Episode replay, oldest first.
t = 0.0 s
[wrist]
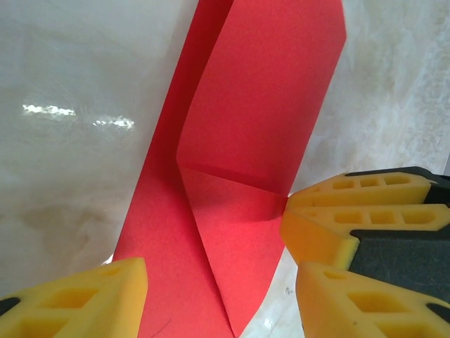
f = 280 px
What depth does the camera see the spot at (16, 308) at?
approx. 60 millimetres

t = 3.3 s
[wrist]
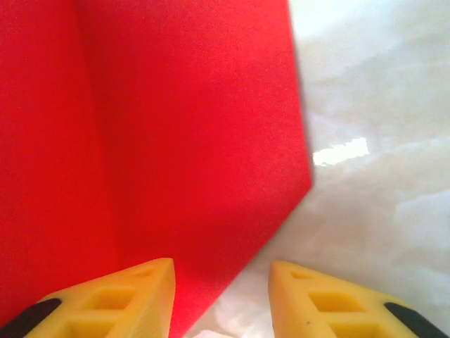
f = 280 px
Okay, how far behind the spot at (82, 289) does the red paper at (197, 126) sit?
approx. 24 millimetres

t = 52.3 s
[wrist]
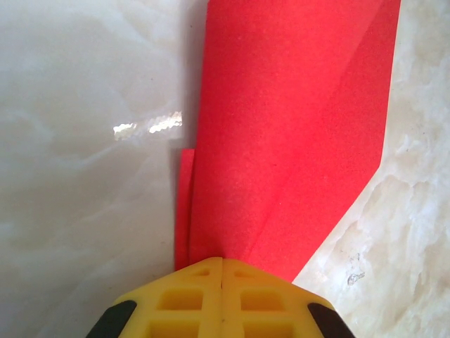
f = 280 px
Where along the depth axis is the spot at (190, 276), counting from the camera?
approx. 77 millimetres

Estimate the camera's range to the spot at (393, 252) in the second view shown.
approx. 73 millimetres

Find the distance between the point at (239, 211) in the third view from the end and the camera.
approx. 139 millimetres

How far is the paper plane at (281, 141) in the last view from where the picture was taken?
approx. 94 millimetres

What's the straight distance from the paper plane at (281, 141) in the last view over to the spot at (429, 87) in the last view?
approx. 115 millimetres

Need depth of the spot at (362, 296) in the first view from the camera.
approx. 70 millimetres

